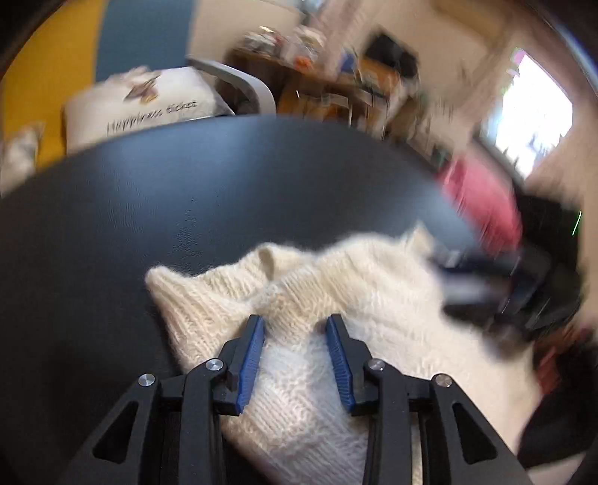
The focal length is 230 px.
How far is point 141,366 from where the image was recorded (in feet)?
0.33

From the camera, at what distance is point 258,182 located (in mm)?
225

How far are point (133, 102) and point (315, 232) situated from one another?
701 millimetres

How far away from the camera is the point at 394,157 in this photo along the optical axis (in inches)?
16.99

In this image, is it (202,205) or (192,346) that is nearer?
(192,346)

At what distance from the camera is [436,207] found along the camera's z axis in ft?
1.19

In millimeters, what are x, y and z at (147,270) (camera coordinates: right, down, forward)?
(-104, 9, 136)

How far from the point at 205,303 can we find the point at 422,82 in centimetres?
328.9

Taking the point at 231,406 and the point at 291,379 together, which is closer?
the point at 231,406

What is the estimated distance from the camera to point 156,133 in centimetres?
22.4

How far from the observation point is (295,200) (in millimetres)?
227

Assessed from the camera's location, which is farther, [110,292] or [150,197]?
[150,197]

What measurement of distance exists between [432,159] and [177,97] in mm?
2643

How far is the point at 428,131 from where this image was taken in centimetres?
213.8

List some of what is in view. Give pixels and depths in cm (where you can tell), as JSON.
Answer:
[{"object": "black table", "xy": [187, 194], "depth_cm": 18.5}, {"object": "knit sweater", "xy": [336, 299]}, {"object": "cluttered desk", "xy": [336, 86], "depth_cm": 125.1}]

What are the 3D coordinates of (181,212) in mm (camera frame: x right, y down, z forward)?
(-96, -38, 172)

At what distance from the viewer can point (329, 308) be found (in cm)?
12.9

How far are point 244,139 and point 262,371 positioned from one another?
0.895 feet
